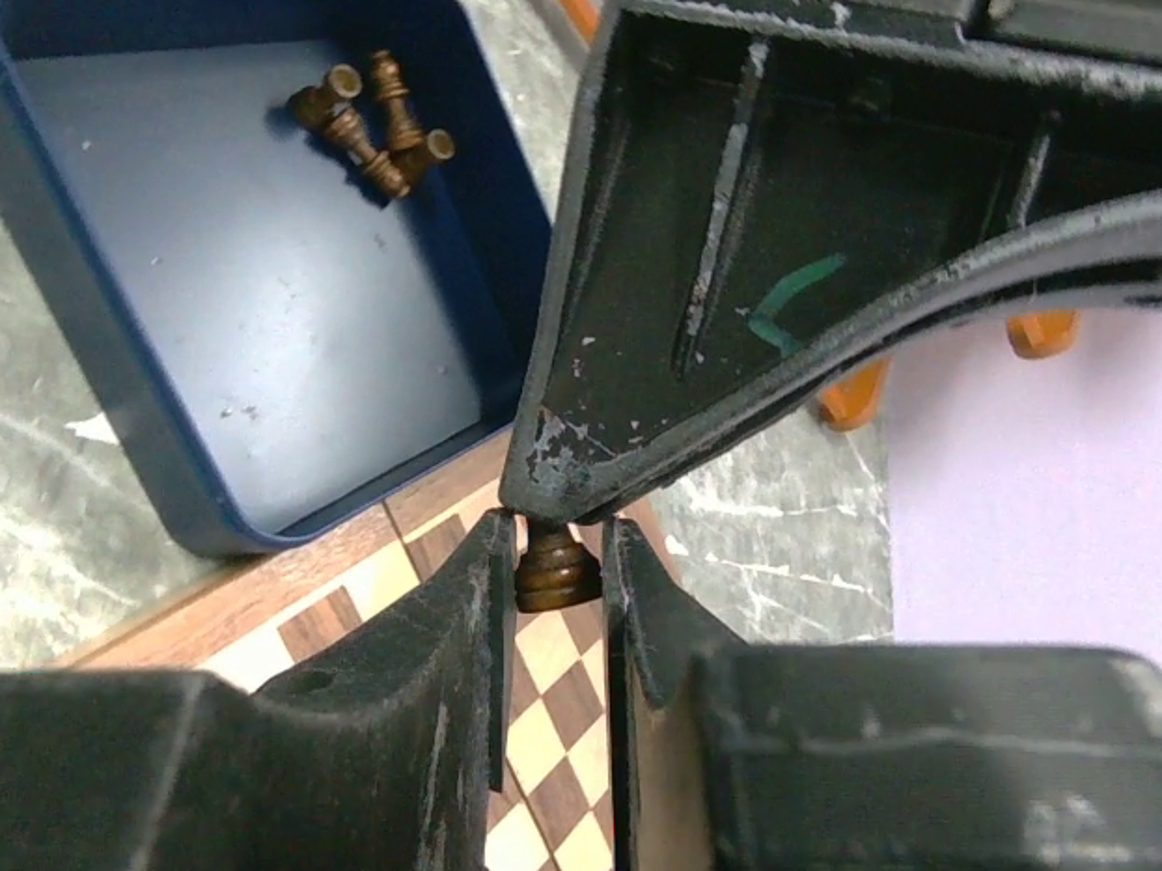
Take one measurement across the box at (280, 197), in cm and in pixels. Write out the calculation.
Physical span ≈ 19.6 cm
Opposite edges: (55, 318), (495, 84)
Span in pixels = √((495 − 55)² + (318 − 84)²) = 498 px
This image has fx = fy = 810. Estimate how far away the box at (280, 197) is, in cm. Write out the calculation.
Depth = focal length × physical span ÷ span in pixels = 810 × 19.6 ÷ 498 = 31.9 cm
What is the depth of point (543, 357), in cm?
13.2
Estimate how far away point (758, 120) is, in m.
0.117
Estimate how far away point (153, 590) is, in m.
0.278
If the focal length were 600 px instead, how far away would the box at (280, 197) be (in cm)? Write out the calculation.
Depth = focal length × physical span ÷ span in pixels = 600 × 19.6 ÷ 498 = 23.6 cm
